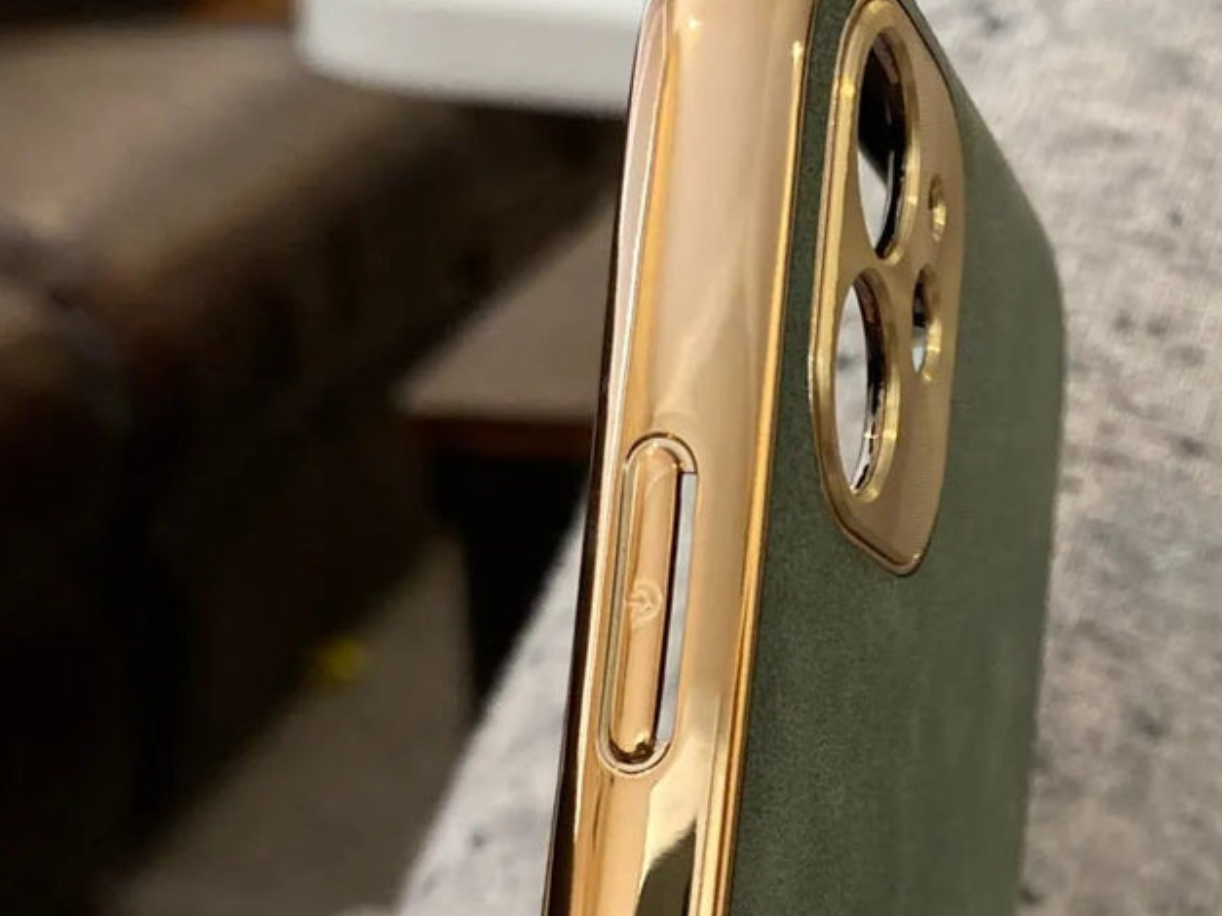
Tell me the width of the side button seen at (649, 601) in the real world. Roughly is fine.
4 millimetres.
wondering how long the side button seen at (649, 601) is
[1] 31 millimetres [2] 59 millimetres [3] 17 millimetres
3
